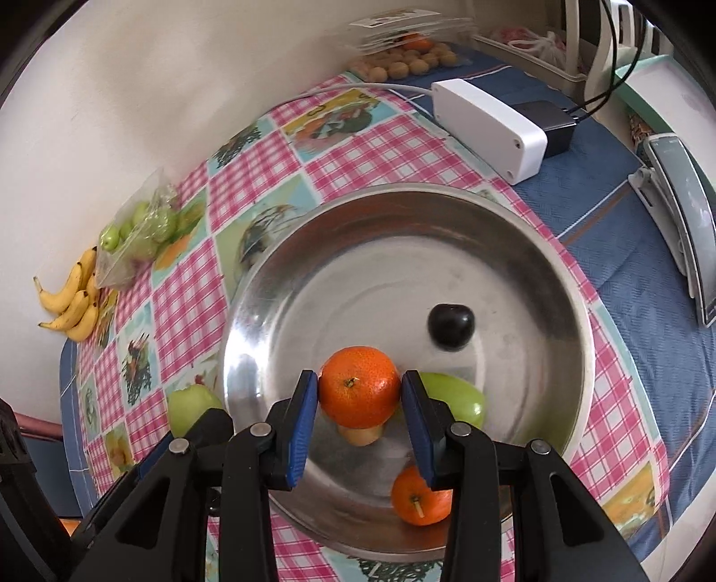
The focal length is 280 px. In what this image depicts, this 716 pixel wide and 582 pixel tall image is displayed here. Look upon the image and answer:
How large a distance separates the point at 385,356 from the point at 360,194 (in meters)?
0.111

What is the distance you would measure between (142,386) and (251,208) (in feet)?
0.804

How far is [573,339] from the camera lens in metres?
0.111

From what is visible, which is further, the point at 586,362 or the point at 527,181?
the point at 527,181

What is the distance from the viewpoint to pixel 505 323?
0.150 meters

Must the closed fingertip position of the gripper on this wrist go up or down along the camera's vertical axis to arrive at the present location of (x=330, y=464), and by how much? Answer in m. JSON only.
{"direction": "down", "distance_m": 0.066}

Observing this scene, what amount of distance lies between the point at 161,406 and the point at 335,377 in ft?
0.778

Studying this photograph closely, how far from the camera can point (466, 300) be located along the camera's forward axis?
16.3 cm

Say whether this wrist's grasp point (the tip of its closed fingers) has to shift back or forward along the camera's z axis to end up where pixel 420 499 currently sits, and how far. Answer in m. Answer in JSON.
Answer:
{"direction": "back", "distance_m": 0.018}

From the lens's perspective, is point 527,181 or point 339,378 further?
point 527,181

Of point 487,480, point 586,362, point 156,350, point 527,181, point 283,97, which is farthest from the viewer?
point 283,97

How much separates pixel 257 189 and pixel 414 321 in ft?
0.692

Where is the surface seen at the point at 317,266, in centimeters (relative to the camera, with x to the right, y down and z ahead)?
(-2.8, -3.0, 19.6)

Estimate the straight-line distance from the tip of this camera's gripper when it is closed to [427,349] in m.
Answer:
0.055

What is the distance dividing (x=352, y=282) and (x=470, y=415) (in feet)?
0.383

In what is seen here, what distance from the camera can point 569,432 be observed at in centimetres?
9.5

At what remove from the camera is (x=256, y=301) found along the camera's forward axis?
0.608ft

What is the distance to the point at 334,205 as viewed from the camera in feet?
0.581

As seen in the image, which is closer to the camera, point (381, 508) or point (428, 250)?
point (381, 508)

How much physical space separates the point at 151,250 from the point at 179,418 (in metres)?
0.283

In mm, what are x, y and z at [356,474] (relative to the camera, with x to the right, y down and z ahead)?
(0, 106, 151)

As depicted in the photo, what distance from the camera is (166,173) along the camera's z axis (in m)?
0.320

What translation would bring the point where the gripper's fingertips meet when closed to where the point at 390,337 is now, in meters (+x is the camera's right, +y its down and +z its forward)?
(0.021, -0.017, 0.043)

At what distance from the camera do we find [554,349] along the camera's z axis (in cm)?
12.5

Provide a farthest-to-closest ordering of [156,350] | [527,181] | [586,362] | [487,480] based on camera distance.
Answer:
[156,350], [527,181], [586,362], [487,480]

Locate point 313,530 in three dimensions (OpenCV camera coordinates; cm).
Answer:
(-2.5, 12.9, 11.9)

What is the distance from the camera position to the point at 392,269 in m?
0.184
